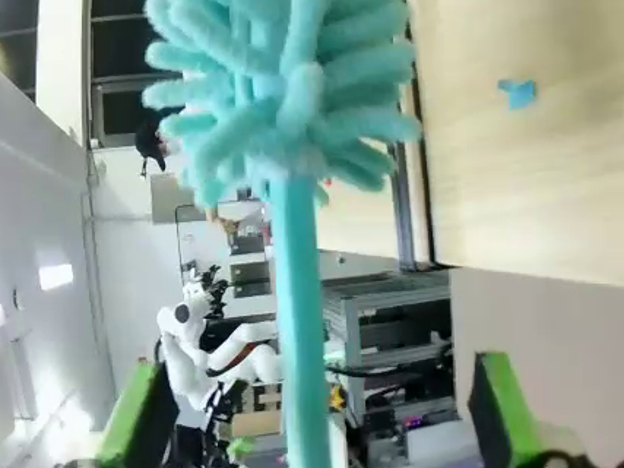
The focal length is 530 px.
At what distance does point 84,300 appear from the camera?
5127 mm

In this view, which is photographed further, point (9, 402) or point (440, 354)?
point (9, 402)

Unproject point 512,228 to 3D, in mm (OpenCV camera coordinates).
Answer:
(100, -3, 249)

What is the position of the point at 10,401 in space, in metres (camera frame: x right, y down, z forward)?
(-1.854, 1.036, 2.770)

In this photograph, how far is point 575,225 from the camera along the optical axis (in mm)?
202

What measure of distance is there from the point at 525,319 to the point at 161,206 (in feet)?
17.925

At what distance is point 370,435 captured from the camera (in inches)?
96.11

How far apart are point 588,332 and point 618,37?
1.899ft

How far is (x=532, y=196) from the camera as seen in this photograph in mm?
229

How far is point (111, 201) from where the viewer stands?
5.721 meters

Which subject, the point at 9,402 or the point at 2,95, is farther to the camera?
the point at 2,95

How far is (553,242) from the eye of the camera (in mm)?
217

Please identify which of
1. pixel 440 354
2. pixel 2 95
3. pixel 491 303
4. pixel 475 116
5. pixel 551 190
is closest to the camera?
pixel 551 190

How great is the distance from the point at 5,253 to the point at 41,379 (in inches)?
40.04

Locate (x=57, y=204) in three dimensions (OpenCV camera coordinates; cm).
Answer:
(-235.6, -28.0, 449.1)

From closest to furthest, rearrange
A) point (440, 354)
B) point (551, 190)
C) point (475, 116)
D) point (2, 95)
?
1. point (551, 190)
2. point (475, 116)
3. point (440, 354)
4. point (2, 95)

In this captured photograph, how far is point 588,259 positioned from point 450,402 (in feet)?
7.881

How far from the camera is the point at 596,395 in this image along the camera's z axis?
2.034 feet

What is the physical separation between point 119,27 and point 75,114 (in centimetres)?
128.0

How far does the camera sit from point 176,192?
589.3cm

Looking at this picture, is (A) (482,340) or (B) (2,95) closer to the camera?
(A) (482,340)

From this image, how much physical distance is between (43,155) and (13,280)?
53.12 inches

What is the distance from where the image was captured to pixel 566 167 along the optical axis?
0.669 ft
